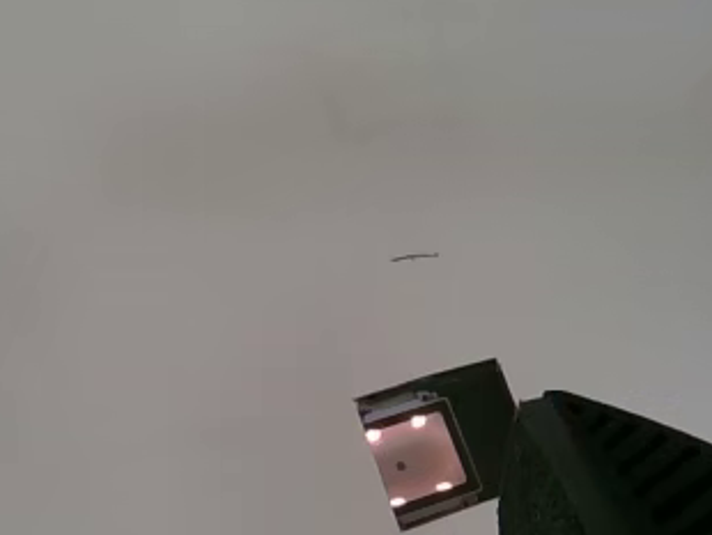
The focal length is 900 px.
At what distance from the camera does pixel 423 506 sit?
0.387m

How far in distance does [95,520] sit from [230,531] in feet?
0.185

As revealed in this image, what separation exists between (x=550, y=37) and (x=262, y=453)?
27.1 centimetres

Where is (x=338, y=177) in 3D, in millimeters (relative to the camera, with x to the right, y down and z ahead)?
(-9, -42, 436)

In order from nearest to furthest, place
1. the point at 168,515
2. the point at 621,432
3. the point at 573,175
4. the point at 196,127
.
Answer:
the point at 621,432 → the point at 168,515 → the point at 196,127 → the point at 573,175

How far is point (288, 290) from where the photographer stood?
1.342ft

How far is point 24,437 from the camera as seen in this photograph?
356 mm

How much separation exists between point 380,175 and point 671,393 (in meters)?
0.171

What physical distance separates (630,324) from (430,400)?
0.356ft

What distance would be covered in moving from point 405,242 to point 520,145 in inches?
3.29

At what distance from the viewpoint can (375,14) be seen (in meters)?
0.476

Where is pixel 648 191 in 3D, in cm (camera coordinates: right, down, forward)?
(14.5, -3.7, 47.5)

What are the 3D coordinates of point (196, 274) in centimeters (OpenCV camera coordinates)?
(-7.2, 0.3, 40.1)

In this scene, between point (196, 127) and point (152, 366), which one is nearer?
point (152, 366)

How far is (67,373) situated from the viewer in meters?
0.371

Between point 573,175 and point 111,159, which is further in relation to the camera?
point 573,175

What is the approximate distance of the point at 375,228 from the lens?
431 mm

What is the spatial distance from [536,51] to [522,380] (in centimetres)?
17.9

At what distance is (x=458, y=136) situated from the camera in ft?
1.511

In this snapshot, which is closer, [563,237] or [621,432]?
[621,432]

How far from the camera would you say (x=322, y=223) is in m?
0.425

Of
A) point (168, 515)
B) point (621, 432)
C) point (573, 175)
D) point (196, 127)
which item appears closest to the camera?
point (621, 432)

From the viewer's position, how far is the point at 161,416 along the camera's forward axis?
14.71 inches
